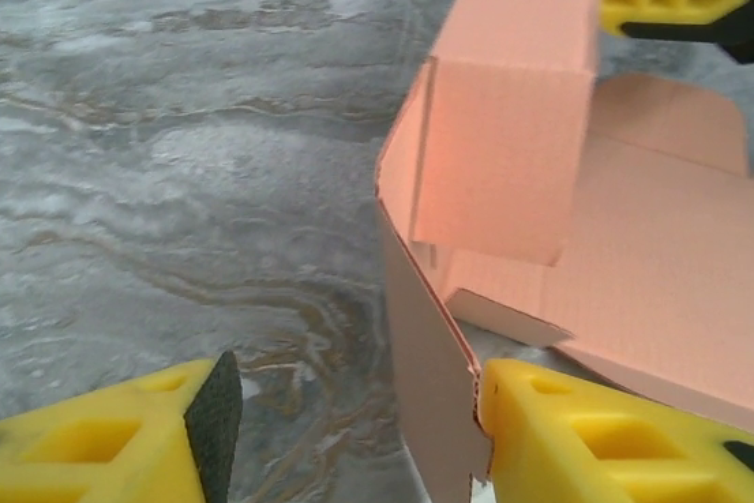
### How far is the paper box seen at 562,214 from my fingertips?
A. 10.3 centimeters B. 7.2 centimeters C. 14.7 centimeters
B. 7.2 centimeters

